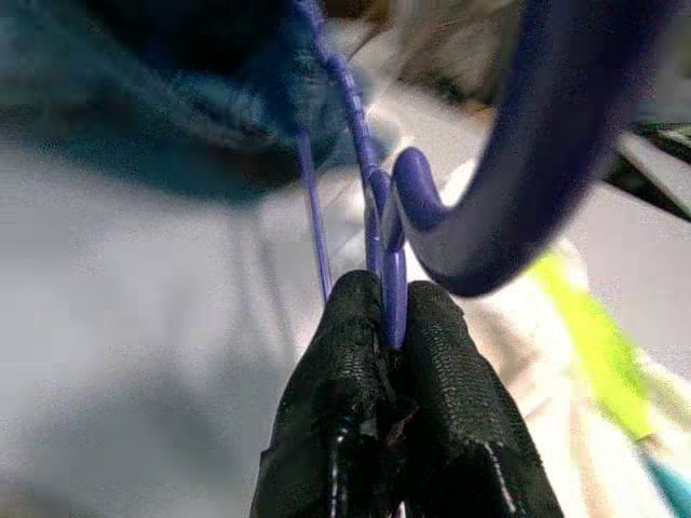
Is the point at [161, 366] in excess of 88 millimeters from the lens?
(a) Yes
(b) No
=> a
Is the point at [195, 349] in excess of 100 millimeters from the lens?
(a) No
(b) Yes
=> b
Is the point at [431, 308] in excess of 180 millimeters from the lens?
(a) No
(b) Yes
=> a
Is the point at [257, 263] in excess of 400 millimeters from the lens?
(a) No
(b) Yes
=> a
Is the point at [208, 427] in excess of 80 millimeters from the lens?
(a) Yes
(b) No
=> a
Is the point at [241, 286] in excess of 500 millimeters from the lens?
(a) No
(b) Yes
=> a
How far is the point at [208, 427] away from the point at [431, 308]?
(a) 145 millimeters
(b) 261 millimeters
=> a
